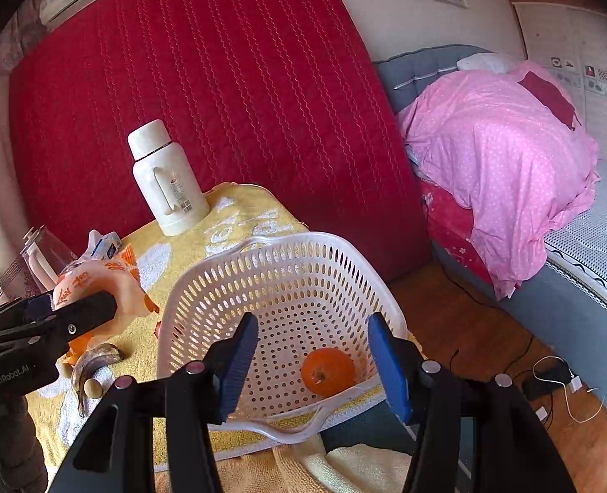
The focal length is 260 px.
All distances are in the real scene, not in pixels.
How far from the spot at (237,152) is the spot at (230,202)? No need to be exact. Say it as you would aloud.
four hundred thirty-four millimetres
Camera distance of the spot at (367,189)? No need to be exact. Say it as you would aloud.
one thousand eighteen millimetres
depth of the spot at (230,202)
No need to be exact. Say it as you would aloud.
five hundred thirty-three millimetres
